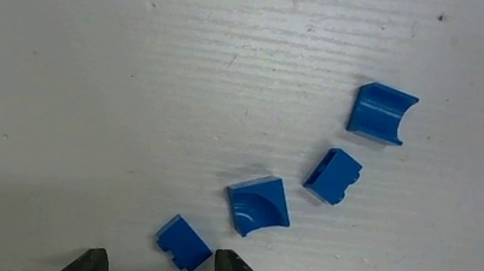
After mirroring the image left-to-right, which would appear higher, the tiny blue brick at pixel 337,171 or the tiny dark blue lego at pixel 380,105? the tiny dark blue lego
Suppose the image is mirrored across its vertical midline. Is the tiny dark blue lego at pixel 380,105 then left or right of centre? left
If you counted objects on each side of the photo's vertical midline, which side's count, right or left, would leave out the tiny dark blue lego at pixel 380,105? left
